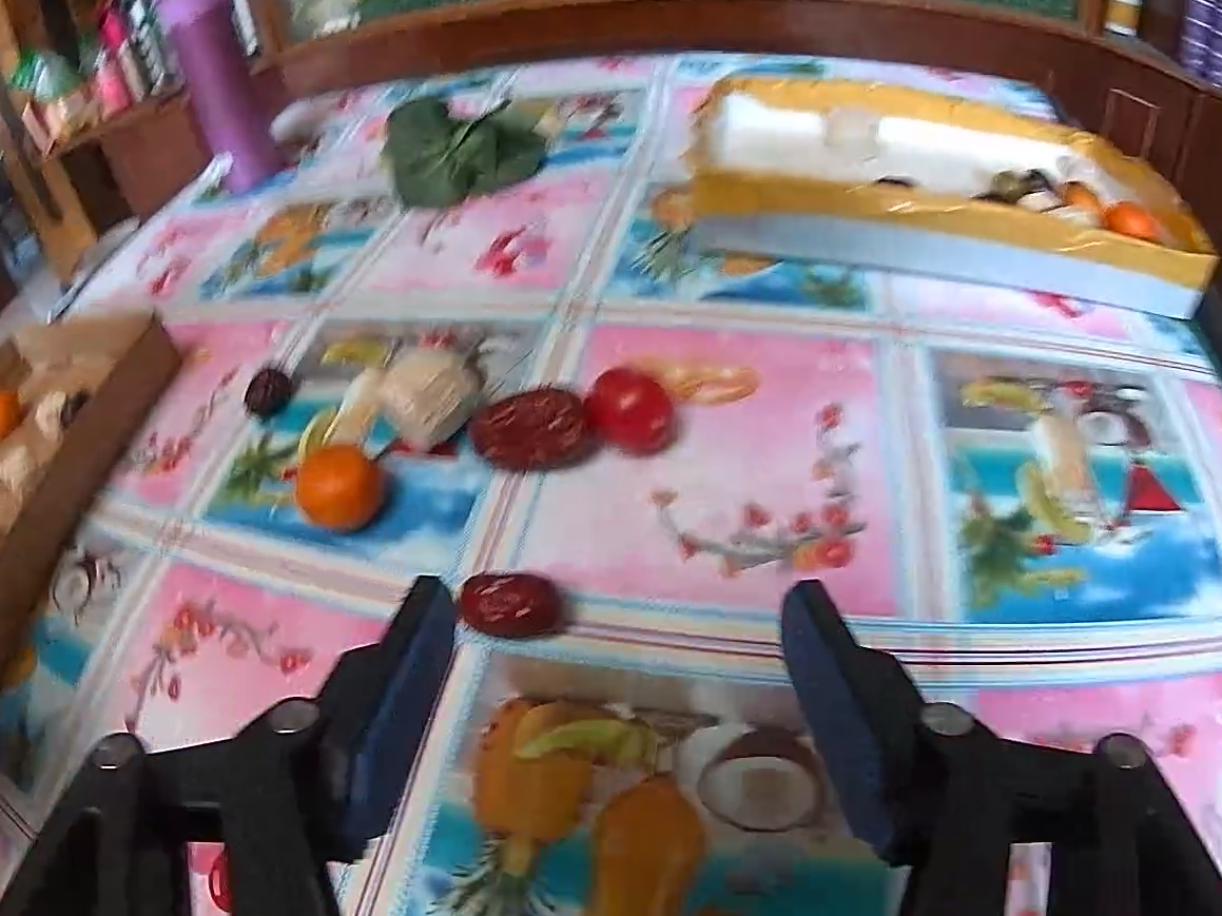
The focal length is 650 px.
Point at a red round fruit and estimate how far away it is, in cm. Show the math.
Pixel: (631, 409)
Endpoints: (590, 389), (675, 431)
Size in pixels = sqrt((675 - 590)**2 + (431 - 389)**2) = 95 px
True size ~ 3.3 cm
Distance from the camera = focal length * true size / size in pixels = 650 * 3.3 / 95 = 22.6 cm
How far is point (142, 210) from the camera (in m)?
1.398
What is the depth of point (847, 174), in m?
0.371
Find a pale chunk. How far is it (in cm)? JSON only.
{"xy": [430, 401], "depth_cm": 22.8}
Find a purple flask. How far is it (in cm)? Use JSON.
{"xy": [219, 77], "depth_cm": 41.5}
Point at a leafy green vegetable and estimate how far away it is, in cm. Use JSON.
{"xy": [462, 156], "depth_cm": 39.3}
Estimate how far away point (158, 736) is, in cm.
16.4
